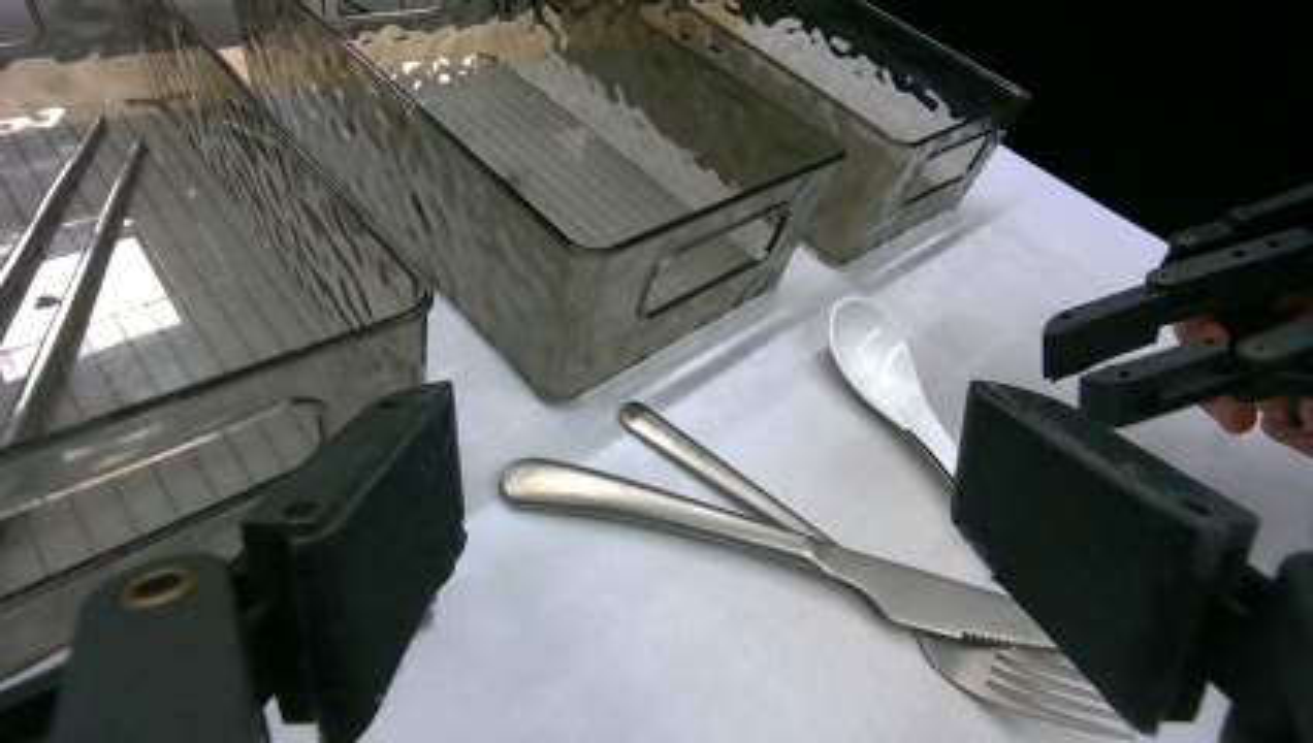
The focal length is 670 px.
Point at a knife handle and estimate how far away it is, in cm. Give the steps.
Pixel: (552, 487)
Edges: (502, 476), (811, 542)
Apparent size = √((811 - 502)² + (542 - 476)²) = 316 px
Physical size ≈ 11.0 cm
Distance = focal length × physical size / apparent size = 670 × 11.0 / 316 = 23.3 cm
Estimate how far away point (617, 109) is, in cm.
37.6
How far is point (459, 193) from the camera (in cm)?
23.6
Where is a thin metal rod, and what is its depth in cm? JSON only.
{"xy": [66, 332], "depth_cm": 22.7}
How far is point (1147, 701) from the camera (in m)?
0.068
